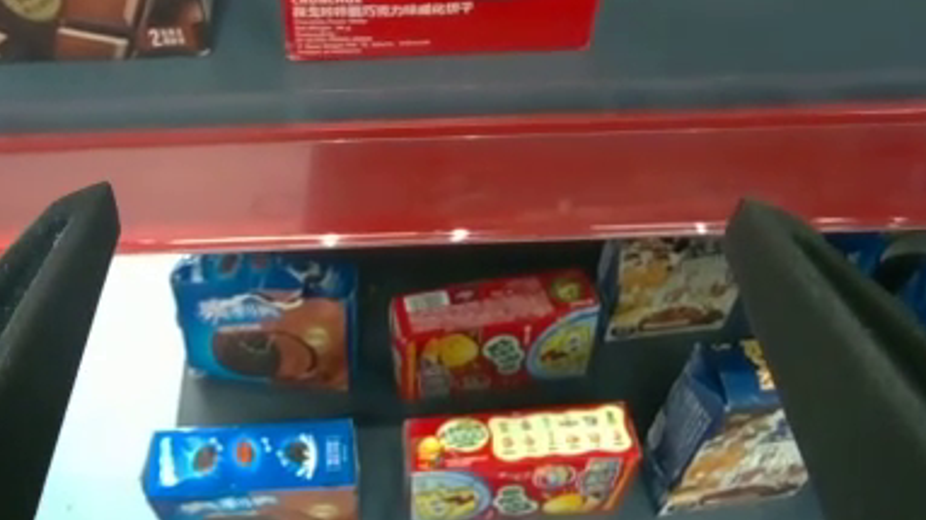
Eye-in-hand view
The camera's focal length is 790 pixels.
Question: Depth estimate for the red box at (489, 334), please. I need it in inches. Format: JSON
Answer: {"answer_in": 22.7}

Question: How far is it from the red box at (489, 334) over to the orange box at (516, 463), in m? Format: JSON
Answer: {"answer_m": 0.105}

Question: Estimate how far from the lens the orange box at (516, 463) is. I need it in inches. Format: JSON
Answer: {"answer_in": 19.8}

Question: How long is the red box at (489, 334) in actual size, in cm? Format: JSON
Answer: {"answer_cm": 15.2}

